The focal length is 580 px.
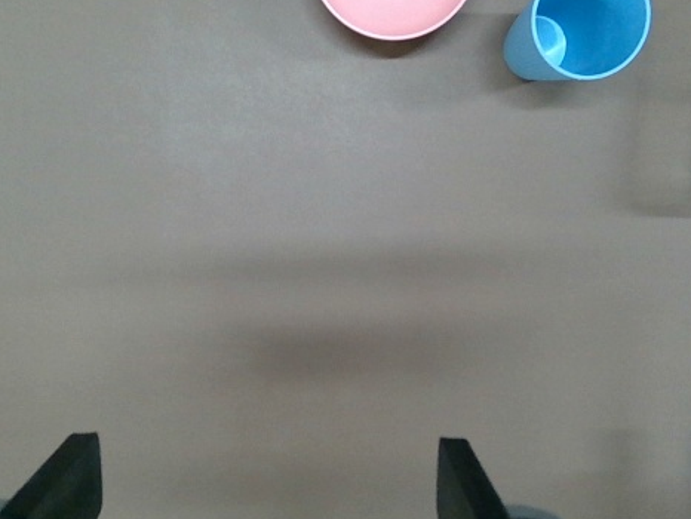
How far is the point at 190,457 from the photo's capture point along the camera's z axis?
0.554 m

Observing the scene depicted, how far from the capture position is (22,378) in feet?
1.749

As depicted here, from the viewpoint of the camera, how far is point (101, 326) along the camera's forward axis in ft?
1.732

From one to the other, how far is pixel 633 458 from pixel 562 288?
0.613ft

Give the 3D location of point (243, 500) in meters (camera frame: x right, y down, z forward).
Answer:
(-0.100, 0.236, 0.564)

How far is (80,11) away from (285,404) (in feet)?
1.316

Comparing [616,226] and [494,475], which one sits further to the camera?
[494,475]

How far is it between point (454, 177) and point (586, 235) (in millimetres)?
133

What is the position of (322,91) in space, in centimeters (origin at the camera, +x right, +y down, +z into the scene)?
(-2.1, -14.9, 50.1)

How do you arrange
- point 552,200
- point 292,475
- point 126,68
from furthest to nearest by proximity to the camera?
point 292,475
point 552,200
point 126,68

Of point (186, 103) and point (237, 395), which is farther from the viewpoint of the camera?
point (237, 395)

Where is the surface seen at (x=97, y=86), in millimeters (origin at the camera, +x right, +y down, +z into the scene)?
(-221, -153, 491)

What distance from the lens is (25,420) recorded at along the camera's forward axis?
1.772 feet

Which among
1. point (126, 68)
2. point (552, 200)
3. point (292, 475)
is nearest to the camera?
point (126, 68)

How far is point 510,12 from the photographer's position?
0.498 metres

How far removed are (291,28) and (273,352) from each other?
29.3 cm

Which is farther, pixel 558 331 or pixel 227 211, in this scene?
pixel 558 331

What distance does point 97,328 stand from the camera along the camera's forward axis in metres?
0.528

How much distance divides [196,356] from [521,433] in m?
0.319

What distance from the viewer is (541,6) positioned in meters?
0.479

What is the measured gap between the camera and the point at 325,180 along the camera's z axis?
51.5cm

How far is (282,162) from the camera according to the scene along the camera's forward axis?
0.510 meters

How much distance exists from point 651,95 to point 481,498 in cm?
50.3
